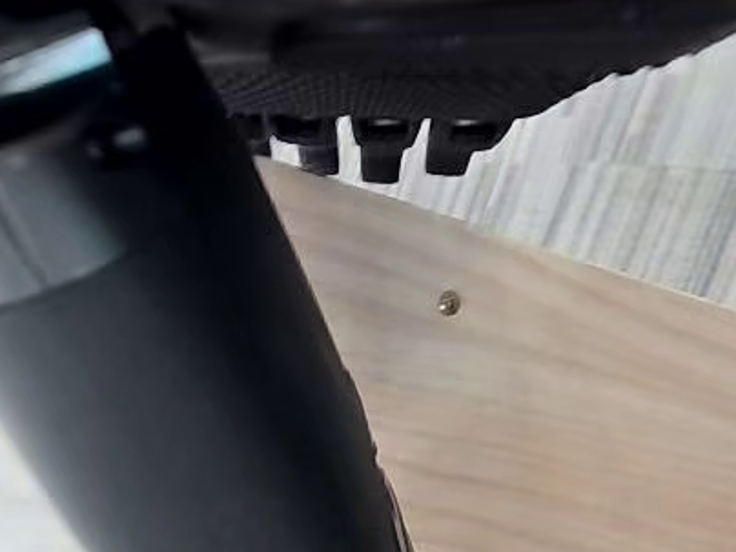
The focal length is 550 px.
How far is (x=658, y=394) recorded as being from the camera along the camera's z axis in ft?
0.640

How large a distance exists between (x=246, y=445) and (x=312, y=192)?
0.324 feet

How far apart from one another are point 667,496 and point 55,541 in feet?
0.634

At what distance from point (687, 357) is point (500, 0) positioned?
186 millimetres

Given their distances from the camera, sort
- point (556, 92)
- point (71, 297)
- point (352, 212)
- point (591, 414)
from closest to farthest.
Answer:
point (71, 297), point (556, 92), point (352, 212), point (591, 414)

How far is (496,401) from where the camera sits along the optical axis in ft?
0.571

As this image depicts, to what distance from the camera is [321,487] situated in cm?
6.3

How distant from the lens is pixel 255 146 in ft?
0.447

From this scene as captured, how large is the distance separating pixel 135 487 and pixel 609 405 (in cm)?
17.1

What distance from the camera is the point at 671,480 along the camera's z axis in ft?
0.663

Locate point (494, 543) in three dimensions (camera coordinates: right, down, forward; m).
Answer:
(0.040, 0.084, 0.181)

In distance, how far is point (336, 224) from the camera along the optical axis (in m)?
0.149

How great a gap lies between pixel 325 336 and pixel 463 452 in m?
0.122

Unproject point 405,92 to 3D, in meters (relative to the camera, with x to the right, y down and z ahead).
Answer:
(0.005, -0.023, 0.068)

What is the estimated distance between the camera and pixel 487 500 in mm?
178

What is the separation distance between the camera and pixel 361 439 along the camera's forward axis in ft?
0.233

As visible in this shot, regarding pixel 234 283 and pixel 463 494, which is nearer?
pixel 234 283

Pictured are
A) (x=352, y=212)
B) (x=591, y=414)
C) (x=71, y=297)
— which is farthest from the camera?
(x=591, y=414)

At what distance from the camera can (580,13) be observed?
51 mm

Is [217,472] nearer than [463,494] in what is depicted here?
Yes

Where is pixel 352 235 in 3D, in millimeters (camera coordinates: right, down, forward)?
(-4, -11, 151)

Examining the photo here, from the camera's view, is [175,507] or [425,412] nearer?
[175,507]

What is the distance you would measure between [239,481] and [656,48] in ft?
0.206
